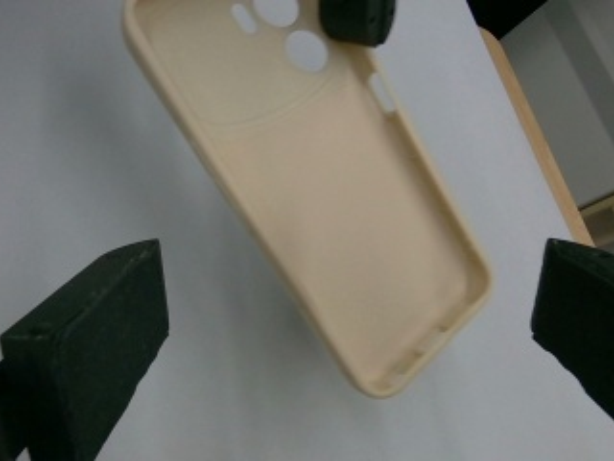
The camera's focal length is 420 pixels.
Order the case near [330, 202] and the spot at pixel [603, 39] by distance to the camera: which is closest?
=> the case near [330, 202]
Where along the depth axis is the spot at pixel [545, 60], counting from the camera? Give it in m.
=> 1.433 meters
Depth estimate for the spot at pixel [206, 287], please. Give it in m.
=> 0.198 meters
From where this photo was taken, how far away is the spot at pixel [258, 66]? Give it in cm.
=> 15.8 centimeters
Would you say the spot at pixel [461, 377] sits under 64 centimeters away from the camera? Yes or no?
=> yes
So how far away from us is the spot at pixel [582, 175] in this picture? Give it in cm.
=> 132.7 centimeters
